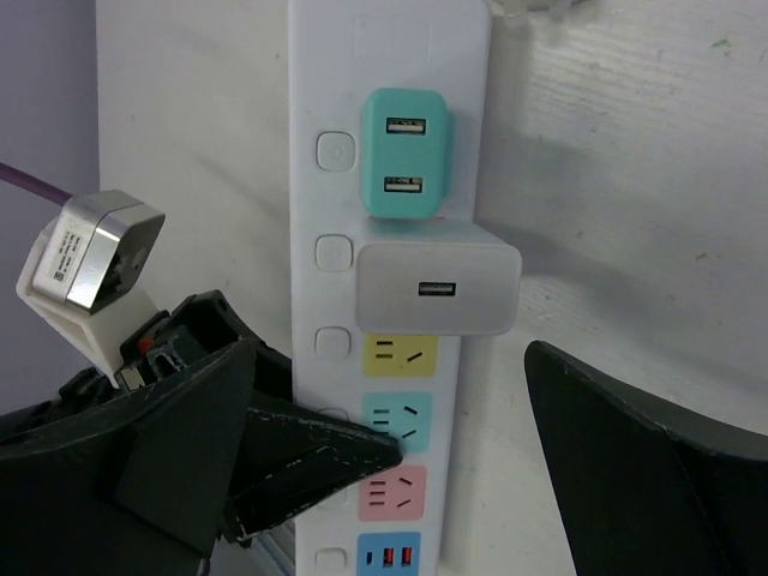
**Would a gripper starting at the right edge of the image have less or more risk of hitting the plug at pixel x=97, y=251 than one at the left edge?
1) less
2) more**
1) less

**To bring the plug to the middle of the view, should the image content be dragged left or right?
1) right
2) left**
1) right

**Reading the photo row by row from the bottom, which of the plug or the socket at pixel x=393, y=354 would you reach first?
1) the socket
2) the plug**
1) the socket

